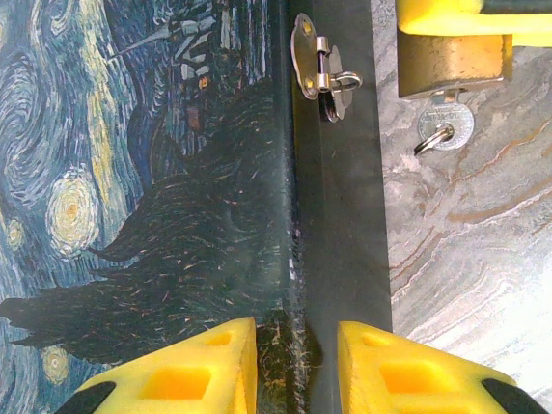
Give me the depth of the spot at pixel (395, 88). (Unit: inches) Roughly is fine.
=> Maybe 6 in.
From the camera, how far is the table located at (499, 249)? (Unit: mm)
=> Somewhere near 139 mm.
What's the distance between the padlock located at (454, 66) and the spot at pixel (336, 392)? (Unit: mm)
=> Approximately 86 mm.
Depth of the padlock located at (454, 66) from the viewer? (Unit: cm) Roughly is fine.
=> Its depth is about 9 cm.
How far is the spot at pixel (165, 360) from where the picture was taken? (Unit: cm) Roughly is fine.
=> 7 cm from the camera.
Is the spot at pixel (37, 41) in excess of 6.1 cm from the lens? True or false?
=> true
